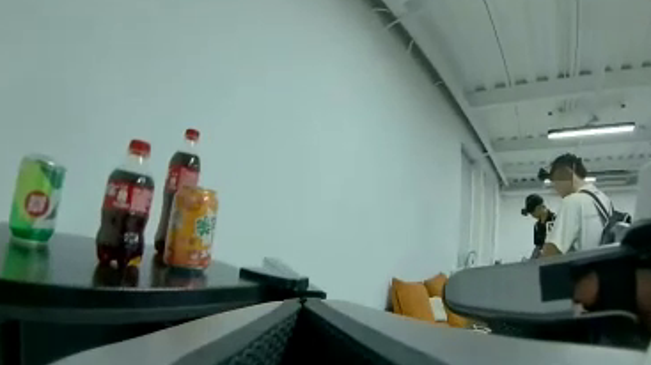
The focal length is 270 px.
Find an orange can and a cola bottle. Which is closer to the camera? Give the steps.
Orange can: at (196, 204), depth ≈ 34.2 cm
Cola bottle: at (128, 195), depth ≈ 29.2 cm
Comparison: 29.2 < 34.2
Closer: cola bottle
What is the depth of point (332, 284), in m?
1.206
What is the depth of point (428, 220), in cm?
197.0
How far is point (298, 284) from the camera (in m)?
0.339
